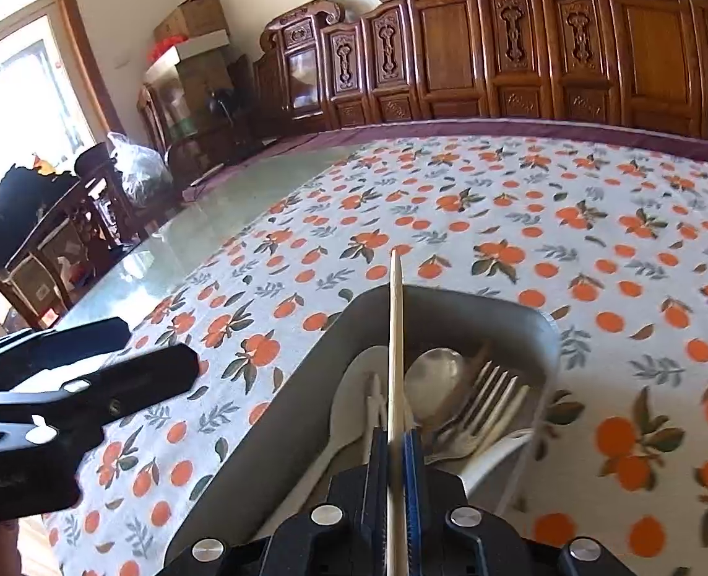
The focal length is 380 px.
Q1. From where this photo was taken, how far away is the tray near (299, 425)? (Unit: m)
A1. 0.197 metres.

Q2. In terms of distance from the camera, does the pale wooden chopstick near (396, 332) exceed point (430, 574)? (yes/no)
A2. Yes.

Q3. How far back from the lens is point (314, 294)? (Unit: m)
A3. 0.350 metres.

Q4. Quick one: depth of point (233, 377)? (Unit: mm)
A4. 293 millimetres.

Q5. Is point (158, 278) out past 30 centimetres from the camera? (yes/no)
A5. Yes.

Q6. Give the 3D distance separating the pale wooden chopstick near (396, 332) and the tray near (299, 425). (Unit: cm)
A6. 8.4 centimetres.

